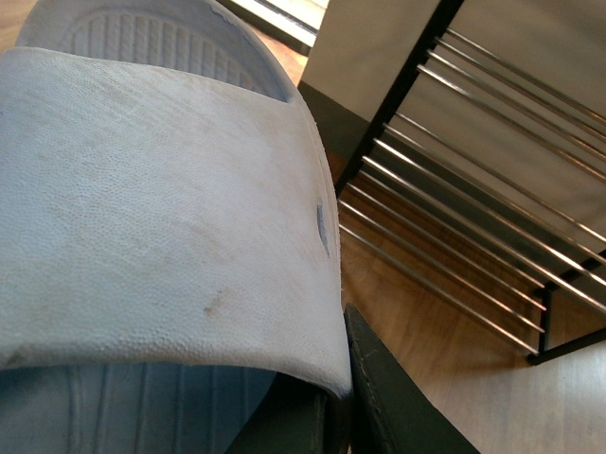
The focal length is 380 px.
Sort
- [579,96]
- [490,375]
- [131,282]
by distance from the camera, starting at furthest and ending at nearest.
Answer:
[490,375]
[579,96]
[131,282]

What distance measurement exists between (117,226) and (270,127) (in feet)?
0.142

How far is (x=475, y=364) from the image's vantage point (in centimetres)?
63.3

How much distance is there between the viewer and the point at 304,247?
7.7 centimetres

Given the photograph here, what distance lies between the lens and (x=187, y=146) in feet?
0.229

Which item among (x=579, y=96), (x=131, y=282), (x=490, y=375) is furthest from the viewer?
(x=490, y=375)

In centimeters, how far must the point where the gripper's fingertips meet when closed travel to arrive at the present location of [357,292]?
56.4

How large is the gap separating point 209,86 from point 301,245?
40 millimetres

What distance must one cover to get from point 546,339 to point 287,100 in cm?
72.9

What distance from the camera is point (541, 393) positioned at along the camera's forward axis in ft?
2.079

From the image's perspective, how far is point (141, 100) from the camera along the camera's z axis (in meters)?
0.071

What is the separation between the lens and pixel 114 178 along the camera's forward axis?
6.2 centimetres

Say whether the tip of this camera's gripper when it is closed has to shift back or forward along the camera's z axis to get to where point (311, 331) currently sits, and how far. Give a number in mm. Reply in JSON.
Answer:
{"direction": "back", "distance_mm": 31}

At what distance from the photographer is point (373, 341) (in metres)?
0.079

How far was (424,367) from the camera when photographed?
0.606m

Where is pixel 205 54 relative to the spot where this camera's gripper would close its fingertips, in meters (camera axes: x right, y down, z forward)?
(-0.039, -0.078, 0.018)

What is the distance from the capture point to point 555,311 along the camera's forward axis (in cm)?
69.0

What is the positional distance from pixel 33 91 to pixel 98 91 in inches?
0.46

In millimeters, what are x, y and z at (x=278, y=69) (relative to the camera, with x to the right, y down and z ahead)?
(-8, -50, 115)

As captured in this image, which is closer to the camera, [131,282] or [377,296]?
[131,282]

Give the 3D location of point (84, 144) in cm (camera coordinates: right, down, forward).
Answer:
(-3.7, -1.5, 6.4)

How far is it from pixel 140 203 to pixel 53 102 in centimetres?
2.7

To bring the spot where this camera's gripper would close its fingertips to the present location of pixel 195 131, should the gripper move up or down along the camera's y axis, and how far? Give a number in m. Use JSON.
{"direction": "up", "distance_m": 0.042}

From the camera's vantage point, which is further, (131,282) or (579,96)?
(579,96)

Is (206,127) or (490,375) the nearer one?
(206,127)

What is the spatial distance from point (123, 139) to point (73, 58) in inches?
0.91

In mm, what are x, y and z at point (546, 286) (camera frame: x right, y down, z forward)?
(463, 105, 711)
